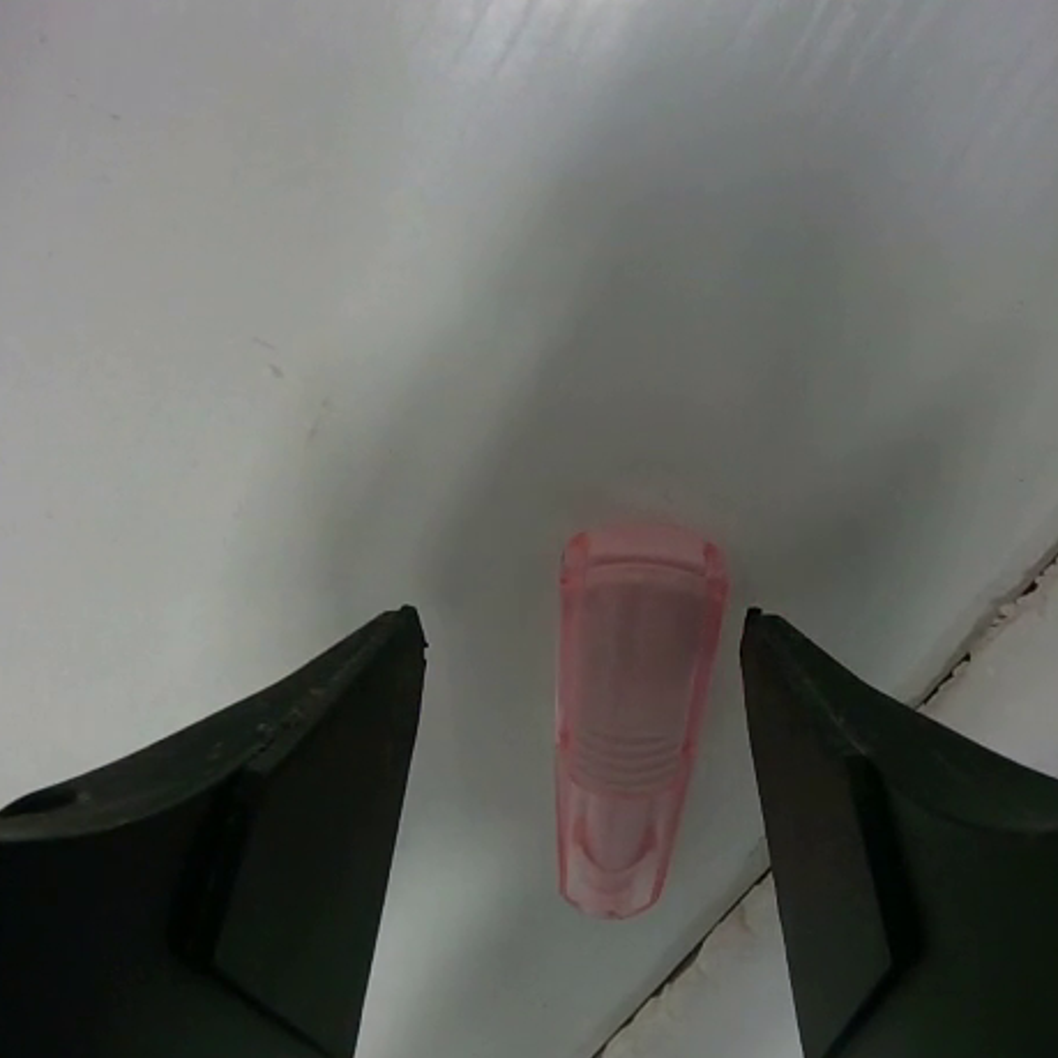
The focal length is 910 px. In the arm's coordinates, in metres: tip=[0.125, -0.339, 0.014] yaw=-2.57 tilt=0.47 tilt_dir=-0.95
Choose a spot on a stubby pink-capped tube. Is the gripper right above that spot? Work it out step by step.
Stubby pink-capped tube: at (644, 588)
Going straight down, the gripper lands at: (578, 629)
Gap right in the picture ≈ 0.010 m
Gap up in the picture ≈ 0.009 m
Picture right, in the arm's axes = (cos(yaw), sin(yaw)) = (cos(-2.57), sin(-2.57)) = (-0.841, -0.541)
Picture up, in the arm's axes = (-sin(yaw), cos(yaw)) = (0.541, -0.841)
Move = gap right × picture right + gap up × picture up = 0.010 × (-0.841, -0.541) + 0.009 × (0.541, -0.841) = (-0.004, -0.013) m
New position = tip + move = (0.125, -0.339) + (-0.004, -0.013) = (0.121, -0.352) m
Length of the move = √((-0.004)² + (-0.013)²) = 0.014 m
Lined up (within 0.02 m)? 0.014 < 0.02, so yes
